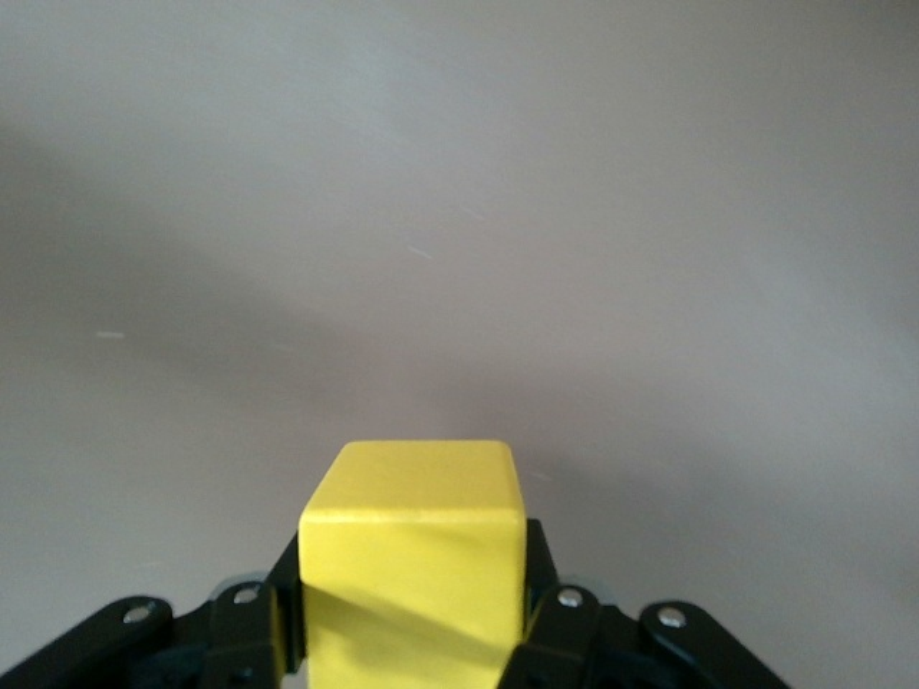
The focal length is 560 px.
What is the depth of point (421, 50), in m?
0.281
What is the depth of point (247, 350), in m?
0.316
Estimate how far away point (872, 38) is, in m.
0.263
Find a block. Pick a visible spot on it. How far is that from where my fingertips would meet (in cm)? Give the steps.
Where the fingertips would meet: pixel (426, 549), depth ≈ 16.4 cm
Block: pixel (412, 524), depth ≈ 12.2 cm
Ahead = object depth − fingertip depth = 12.2 − 16.4 = -4.2 cm
Right of the fingertips ≈ 0.0 cm
Down from the fingertips ≈ -2.1 cm
Distance = √(ahead² + right² + down²) = √((-4.2)² + 0.0² + (-2.1)²) = 4.7 cm
